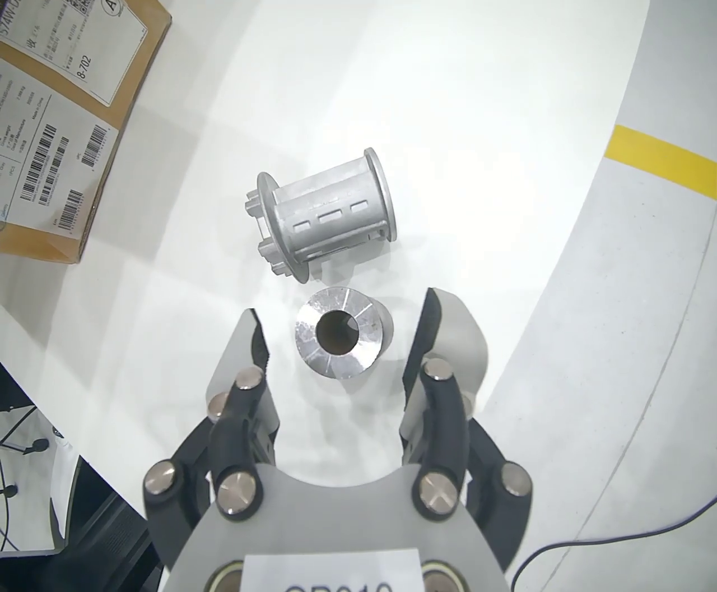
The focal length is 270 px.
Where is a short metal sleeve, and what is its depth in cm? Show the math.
Position in the image: (310, 350)
Edge pixels: (298, 313), (381, 354)
Size in the image = √((381 - 298)² + (354 - 313)²) = 93 px
True size ≈ 4.0 cm
Distance = focal length × true size / size in the image = 270 × 4.0 / 93 = 11.6 cm
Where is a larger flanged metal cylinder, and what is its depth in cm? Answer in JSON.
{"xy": [322, 218], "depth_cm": 12.6}
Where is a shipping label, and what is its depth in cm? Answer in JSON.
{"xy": [55, 167], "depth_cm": 19.3}
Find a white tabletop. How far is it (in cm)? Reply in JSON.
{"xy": [447, 112], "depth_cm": 15.7}
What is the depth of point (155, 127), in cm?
21.4
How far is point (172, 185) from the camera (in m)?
0.209
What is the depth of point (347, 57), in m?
0.171
